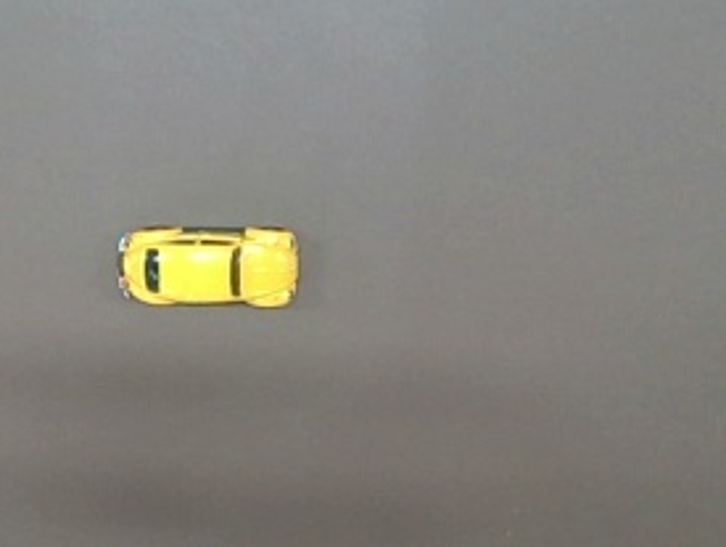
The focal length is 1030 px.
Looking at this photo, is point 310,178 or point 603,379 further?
point 603,379

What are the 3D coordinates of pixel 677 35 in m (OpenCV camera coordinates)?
(0.183, -0.140, 0.638)

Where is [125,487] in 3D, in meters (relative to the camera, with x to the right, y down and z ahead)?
(-0.155, 0.140, 0.650)

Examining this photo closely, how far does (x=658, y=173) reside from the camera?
0.652m

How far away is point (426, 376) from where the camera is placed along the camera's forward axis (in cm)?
65.9

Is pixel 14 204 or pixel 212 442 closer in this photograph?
pixel 14 204

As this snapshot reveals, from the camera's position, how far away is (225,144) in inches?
24.39

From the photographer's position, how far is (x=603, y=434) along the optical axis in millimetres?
678

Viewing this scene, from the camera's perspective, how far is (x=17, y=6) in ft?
1.940

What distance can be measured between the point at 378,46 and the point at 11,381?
0.309 m

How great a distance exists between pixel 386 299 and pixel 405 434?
0.293 ft

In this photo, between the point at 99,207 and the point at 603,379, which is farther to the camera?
the point at 603,379

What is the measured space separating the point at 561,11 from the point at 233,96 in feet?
0.653

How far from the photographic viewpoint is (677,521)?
27.34 inches

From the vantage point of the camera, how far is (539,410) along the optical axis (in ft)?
2.201

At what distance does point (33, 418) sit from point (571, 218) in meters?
0.361

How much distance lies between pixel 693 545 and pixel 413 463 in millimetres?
194

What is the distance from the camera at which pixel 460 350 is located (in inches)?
25.91

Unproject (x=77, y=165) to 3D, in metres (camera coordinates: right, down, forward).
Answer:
(-0.174, -0.066, 0.611)

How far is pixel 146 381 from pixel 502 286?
231 millimetres

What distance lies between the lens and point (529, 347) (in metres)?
0.663
